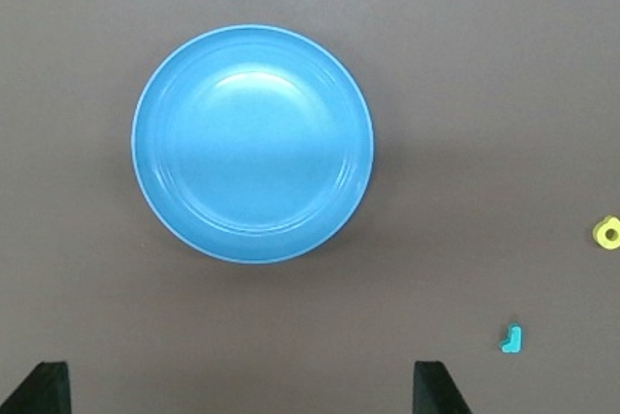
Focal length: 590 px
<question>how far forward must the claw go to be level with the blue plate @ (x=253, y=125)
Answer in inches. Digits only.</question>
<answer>13.1</answer>
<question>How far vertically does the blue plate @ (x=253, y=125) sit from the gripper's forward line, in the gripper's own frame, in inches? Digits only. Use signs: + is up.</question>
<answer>+2.2</answer>
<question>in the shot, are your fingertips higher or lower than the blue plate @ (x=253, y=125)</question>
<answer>lower</answer>
